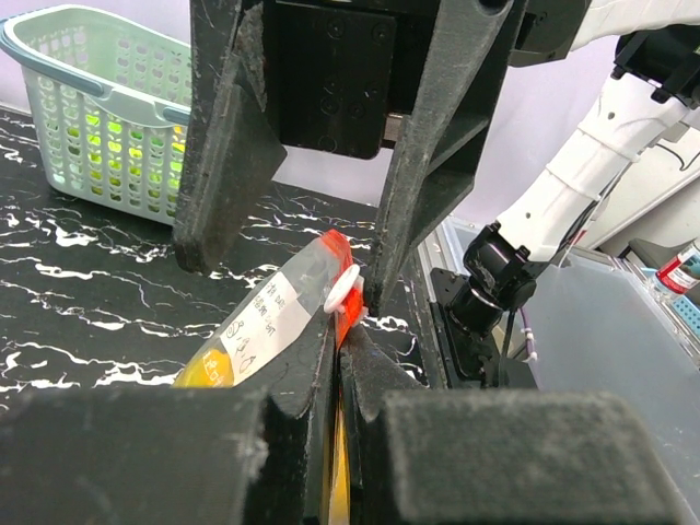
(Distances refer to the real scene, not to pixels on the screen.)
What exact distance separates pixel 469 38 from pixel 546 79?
66.8 centimetres

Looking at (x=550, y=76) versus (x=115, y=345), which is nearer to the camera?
(x=115, y=345)

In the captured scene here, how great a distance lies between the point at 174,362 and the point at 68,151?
26.2 centimetres

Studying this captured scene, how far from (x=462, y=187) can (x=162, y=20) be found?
25.05 inches

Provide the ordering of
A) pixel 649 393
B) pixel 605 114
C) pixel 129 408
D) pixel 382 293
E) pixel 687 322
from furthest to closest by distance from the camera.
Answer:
1. pixel 687 322
2. pixel 649 393
3. pixel 605 114
4. pixel 382 293
5. pixel 129 408

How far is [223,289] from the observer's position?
0.486 m

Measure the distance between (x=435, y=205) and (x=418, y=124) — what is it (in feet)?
0.125

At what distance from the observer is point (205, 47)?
0.355 feet

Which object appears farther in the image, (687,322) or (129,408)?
(687,322)

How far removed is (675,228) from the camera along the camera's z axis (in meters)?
2.317

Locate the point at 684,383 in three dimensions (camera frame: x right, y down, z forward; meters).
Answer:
(0.542, 0.187, 0.670)

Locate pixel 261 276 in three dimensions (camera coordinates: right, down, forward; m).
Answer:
(-0.098, 0.013, 0.524)

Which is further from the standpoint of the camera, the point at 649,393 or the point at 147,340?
the point at 649,393

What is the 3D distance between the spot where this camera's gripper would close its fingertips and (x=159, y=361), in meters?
0.303

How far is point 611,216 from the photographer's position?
2573mm

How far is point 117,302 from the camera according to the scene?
1.394 feet

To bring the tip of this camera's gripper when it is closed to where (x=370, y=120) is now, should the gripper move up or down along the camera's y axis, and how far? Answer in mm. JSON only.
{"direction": "up", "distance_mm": 72}

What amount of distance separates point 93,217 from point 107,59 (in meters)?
0.217

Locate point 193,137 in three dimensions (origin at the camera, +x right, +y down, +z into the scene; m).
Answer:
(-0.037, -0.032, 0.106)

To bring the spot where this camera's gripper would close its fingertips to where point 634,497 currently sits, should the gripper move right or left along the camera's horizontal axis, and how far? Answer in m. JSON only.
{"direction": "right", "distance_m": 0.022}

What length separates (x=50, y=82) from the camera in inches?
15.95

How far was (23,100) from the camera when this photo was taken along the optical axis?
62.0 centimetres

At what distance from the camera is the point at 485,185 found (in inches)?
30.76

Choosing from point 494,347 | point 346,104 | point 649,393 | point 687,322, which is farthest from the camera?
point 687,322

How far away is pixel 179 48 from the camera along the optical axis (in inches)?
21.64

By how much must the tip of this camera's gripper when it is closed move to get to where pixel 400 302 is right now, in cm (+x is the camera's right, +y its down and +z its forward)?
(8.1, 3.1, 42.8)

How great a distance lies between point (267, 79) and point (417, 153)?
0.063 meters
